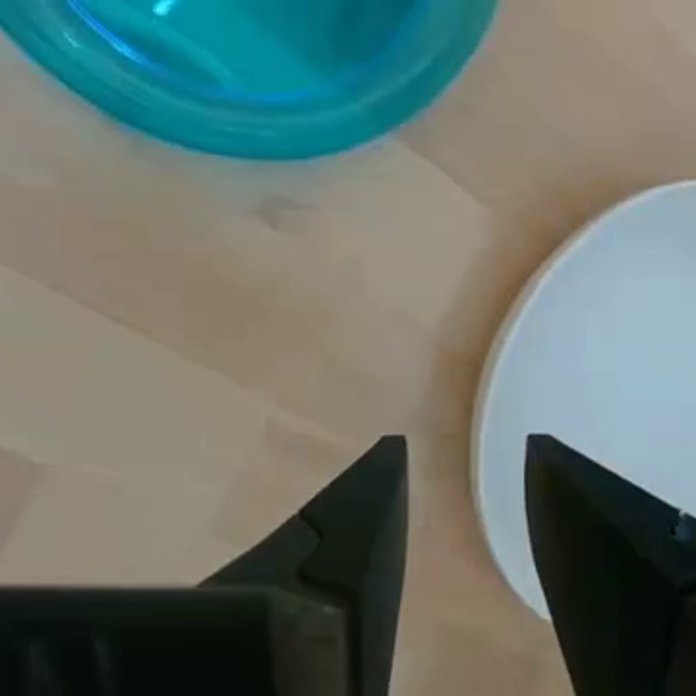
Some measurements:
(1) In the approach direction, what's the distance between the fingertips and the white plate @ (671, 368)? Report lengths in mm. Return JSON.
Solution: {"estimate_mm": 162}
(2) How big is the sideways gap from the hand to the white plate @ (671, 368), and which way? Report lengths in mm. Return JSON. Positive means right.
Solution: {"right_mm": 108}
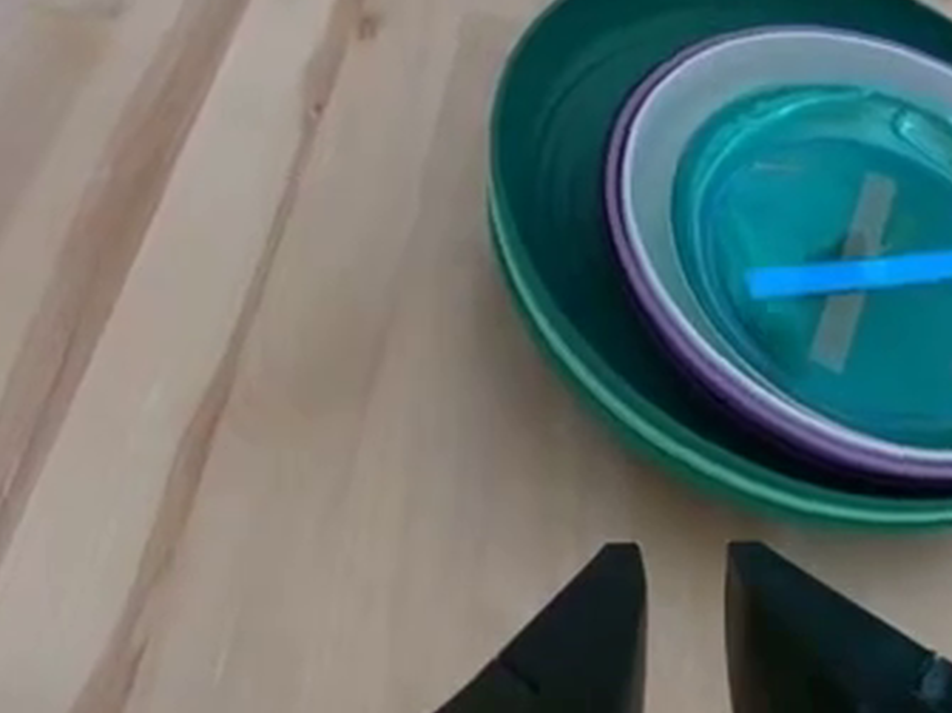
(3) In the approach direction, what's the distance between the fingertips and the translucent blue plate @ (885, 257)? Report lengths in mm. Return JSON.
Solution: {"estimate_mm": 237}
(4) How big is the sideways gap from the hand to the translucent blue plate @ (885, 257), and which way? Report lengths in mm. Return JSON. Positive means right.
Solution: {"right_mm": 96}
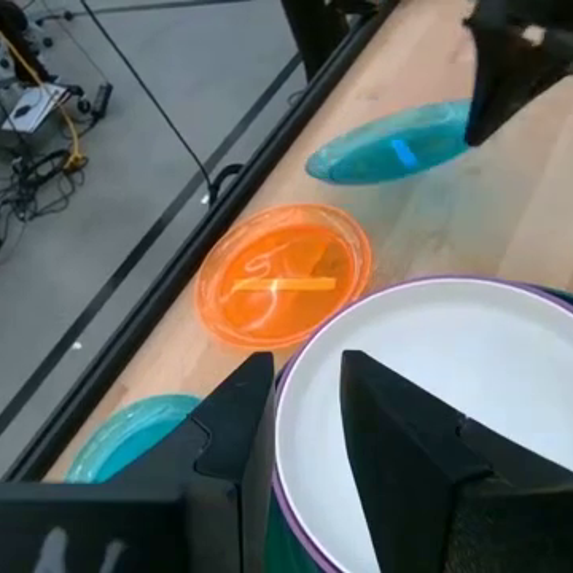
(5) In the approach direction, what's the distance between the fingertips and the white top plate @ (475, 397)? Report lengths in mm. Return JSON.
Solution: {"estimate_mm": 161}
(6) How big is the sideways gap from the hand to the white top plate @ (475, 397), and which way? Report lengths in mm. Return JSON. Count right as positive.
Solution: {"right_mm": 115}
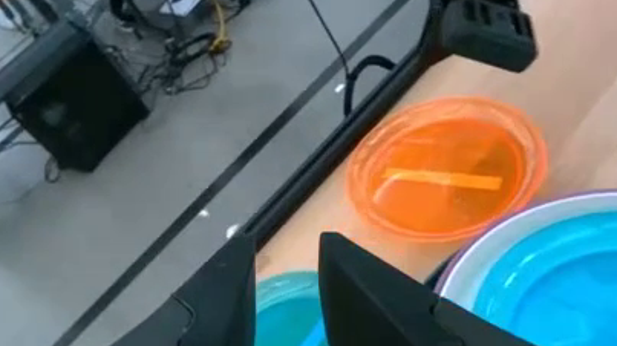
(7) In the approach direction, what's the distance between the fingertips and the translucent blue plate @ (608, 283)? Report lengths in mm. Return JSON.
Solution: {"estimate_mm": 140}
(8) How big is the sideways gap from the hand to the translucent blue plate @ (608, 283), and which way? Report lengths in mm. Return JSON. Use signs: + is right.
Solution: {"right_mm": 196}
